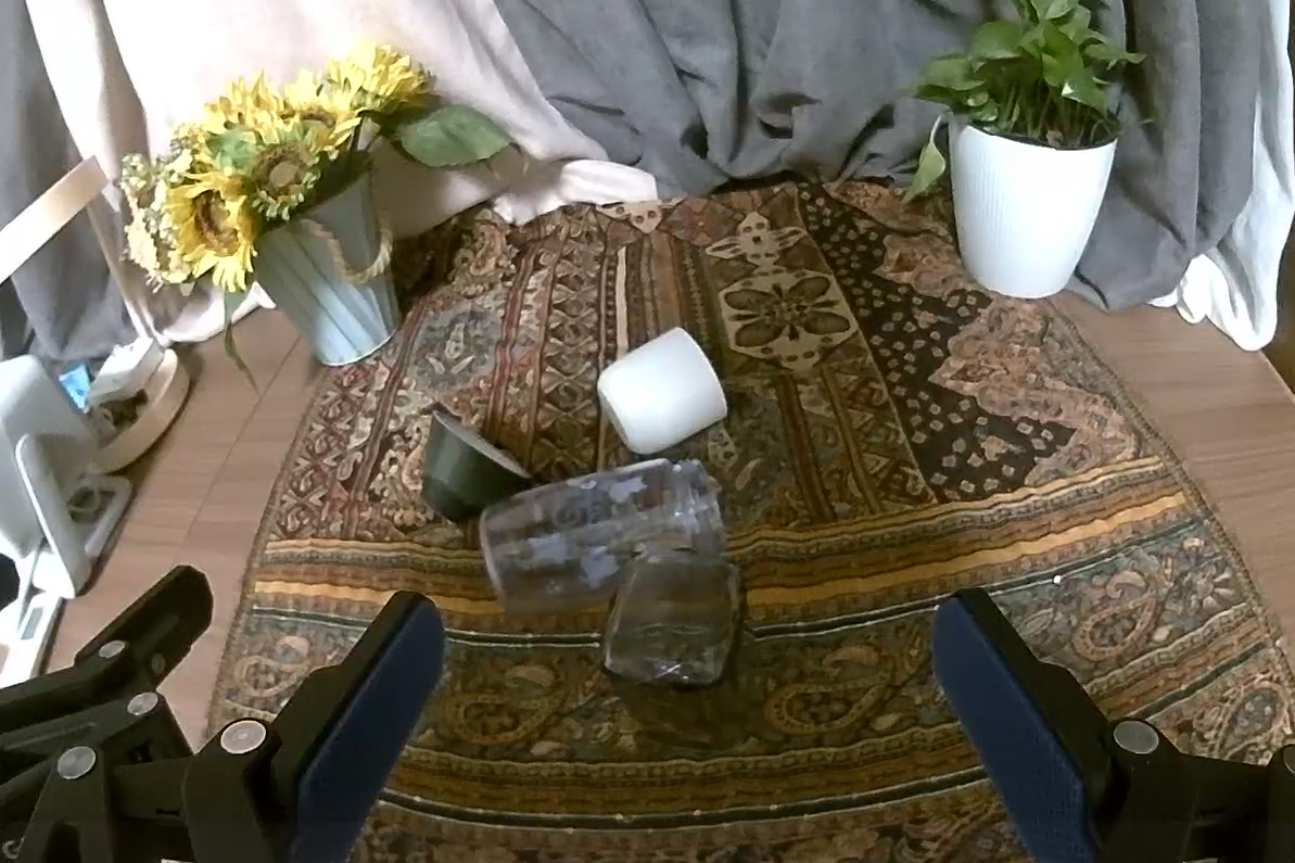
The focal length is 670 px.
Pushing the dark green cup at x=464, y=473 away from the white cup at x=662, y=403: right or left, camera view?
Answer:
left
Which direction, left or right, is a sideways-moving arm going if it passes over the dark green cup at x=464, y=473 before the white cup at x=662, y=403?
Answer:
right
